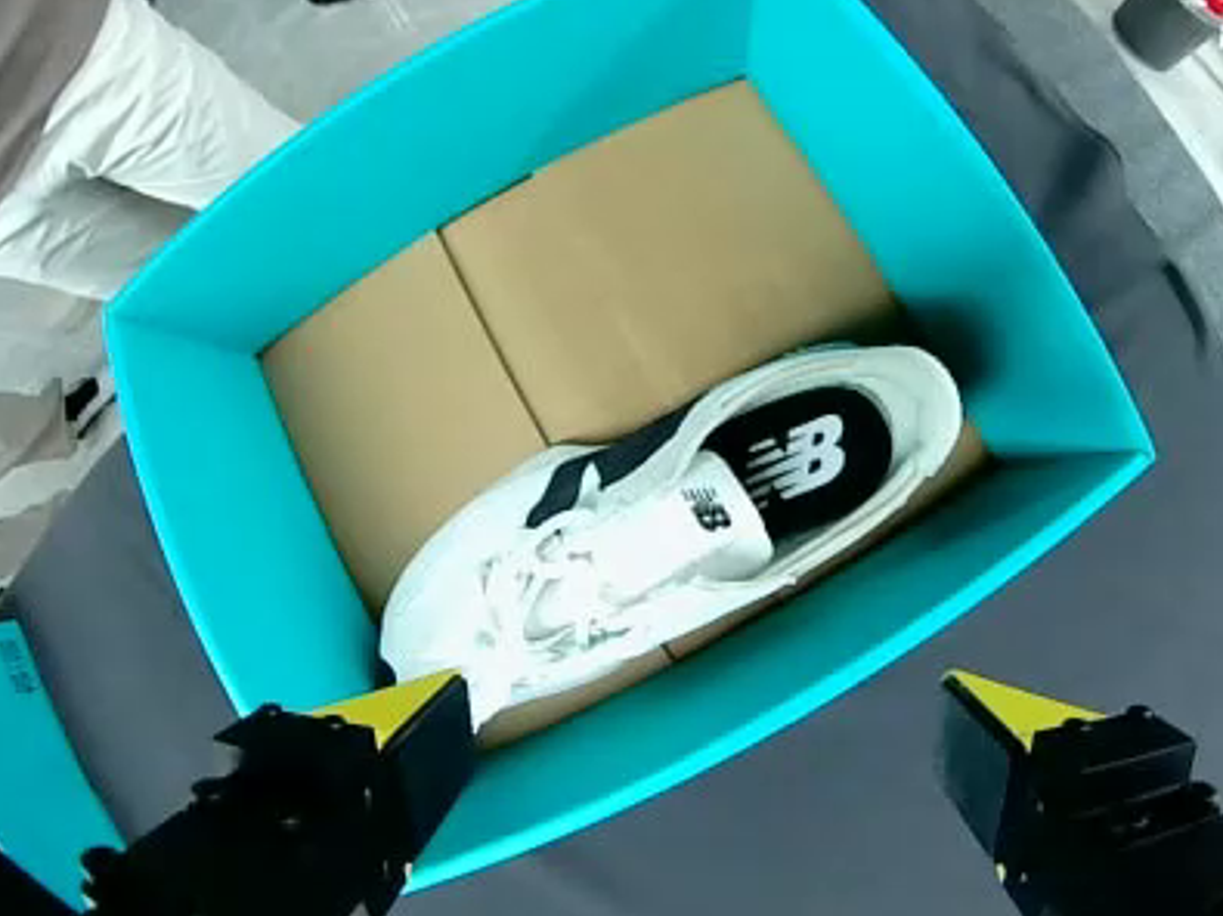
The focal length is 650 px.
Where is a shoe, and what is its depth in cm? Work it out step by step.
Location: (602, 552)
Edge pixels: (629, 439), (715, 617)
Size in the image = √((715 − 629)² + (617 − 439)²) = 198 px
True size ≈ 8.2 cm
Depth = focal length × true size ÷ size in the image = 650 × 8.2 ÷ 198 = 26.9 cm
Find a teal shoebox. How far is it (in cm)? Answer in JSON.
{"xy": [732, 1], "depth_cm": 28.1}
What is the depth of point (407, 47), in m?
1.19
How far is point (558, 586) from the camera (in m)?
0.26
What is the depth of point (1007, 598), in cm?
35.0
